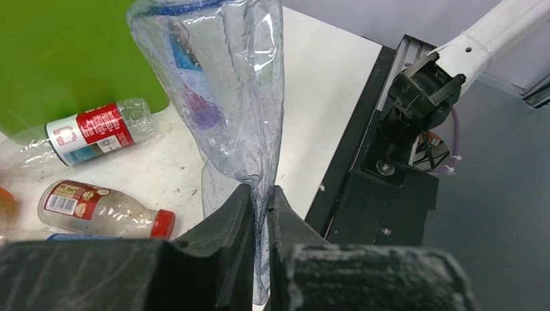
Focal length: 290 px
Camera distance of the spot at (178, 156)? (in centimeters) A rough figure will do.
44 centimeters or so.
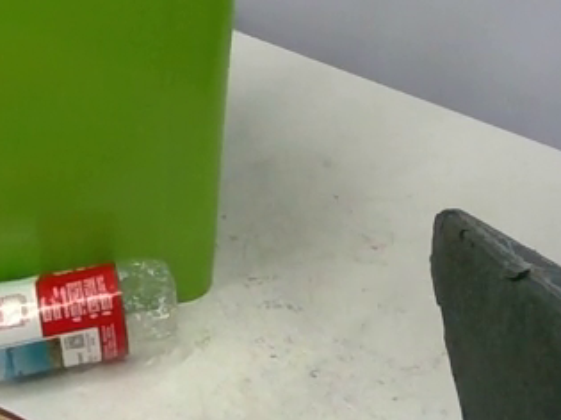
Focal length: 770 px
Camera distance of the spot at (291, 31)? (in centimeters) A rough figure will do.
101 centimeters or so.
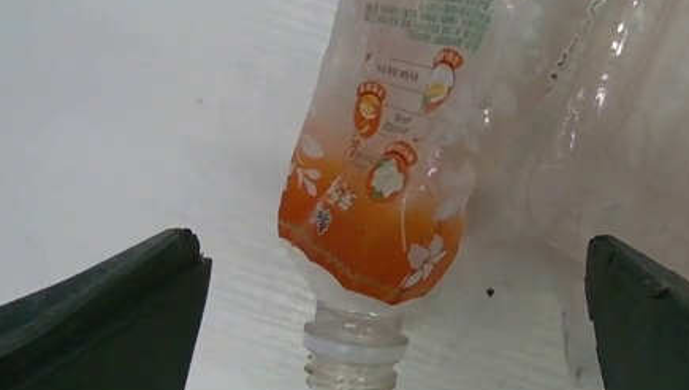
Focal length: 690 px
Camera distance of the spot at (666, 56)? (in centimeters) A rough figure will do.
16 centimeters or so.
